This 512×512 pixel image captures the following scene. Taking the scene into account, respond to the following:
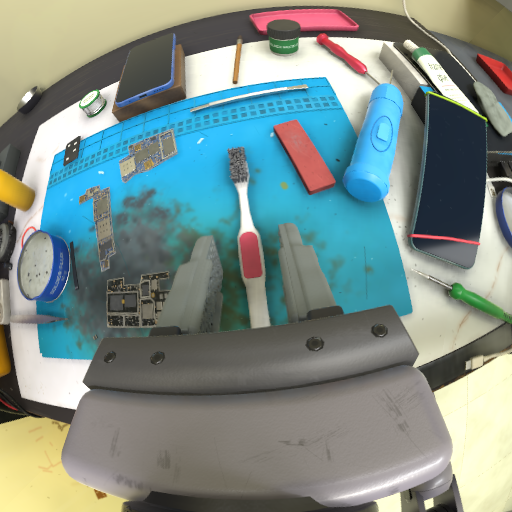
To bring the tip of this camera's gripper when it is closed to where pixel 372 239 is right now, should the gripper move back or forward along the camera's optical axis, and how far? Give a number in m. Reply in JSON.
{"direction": "forward", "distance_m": 0.020}

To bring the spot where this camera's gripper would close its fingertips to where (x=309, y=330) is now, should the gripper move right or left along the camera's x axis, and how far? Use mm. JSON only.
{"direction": "right", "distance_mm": 19}

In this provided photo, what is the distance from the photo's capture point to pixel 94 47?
0.918ft

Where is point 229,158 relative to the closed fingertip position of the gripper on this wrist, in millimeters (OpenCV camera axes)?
(-16, -71, 28)

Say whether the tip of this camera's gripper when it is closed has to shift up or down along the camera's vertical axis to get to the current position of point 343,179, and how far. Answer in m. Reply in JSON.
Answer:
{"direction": "up", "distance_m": 0.052}

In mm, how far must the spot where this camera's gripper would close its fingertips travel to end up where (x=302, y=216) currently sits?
55

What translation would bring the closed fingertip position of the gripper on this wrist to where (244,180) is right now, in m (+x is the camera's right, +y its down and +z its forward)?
(-0.005, -0.054, 0.031)

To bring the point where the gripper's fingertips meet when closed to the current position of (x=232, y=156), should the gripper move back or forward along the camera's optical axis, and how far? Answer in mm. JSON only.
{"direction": "forward", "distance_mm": 30}

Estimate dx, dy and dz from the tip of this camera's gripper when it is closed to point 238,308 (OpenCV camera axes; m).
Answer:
(-0.008, 0.041, 0.017)

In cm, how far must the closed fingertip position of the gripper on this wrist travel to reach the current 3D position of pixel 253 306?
3.9

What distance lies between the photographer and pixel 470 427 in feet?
2.206

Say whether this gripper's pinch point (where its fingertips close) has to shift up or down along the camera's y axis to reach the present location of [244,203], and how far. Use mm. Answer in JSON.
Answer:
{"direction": "up", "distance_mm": 34}

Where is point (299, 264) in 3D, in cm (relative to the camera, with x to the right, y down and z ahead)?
(1.9, 0.4, 10.6)

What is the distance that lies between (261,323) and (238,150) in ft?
0.427

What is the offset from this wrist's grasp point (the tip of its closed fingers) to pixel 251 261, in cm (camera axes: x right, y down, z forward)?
(0.1, 0.8, 1.4)

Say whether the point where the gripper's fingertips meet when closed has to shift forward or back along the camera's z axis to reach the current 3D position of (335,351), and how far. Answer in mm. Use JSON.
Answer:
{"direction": "back", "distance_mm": 98}

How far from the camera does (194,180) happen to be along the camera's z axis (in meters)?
0.198

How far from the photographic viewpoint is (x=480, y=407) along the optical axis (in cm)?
69.0
